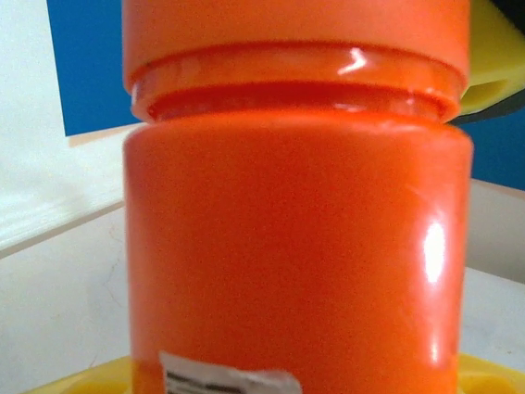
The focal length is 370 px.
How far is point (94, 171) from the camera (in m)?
0.562
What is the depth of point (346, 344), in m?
0.049
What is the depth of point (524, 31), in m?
0.081
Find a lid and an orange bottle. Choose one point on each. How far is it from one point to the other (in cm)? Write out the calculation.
Lid: at (160, 28), depth ≈ 4.9 cm
Orange bottle: at (296, 175), depth ≈ 4.5 cm
Difference across the image ≈ 2.7 cm
Depth difference = 4.9 - 4.5 = 0.4 cm
Total distance = sqrt(difference across the image^2 + depth difference^2) = sqrt(2.7^2 + 0.4^2) = 2.7 cm
